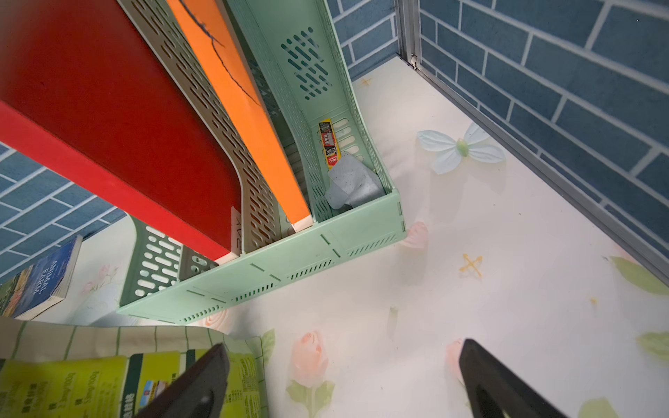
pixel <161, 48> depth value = 23.4 centimeters
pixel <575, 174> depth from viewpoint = 30.0 centimeters
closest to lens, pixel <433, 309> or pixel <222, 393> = pixel <222, 393>
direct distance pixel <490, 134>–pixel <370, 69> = 29.1 centimeters
